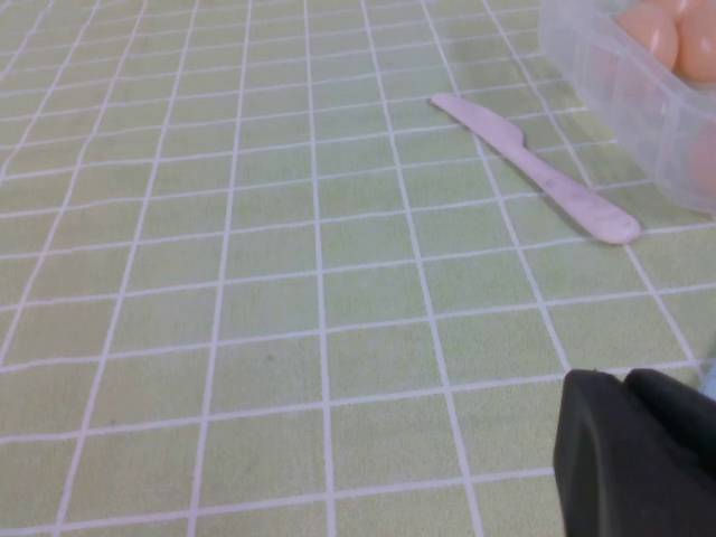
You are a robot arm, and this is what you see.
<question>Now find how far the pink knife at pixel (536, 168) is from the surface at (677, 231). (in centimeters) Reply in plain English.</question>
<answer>It's about 8.1 cm.</answer>
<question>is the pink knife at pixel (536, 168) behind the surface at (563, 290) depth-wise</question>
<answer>yes</answer>
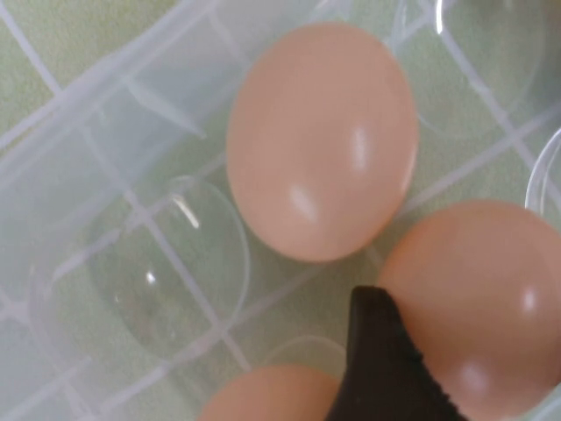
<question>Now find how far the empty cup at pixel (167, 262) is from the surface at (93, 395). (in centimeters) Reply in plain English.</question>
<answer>It's about 4.3 cm.</answer>
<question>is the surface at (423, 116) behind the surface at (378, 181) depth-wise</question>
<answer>yes</answer>
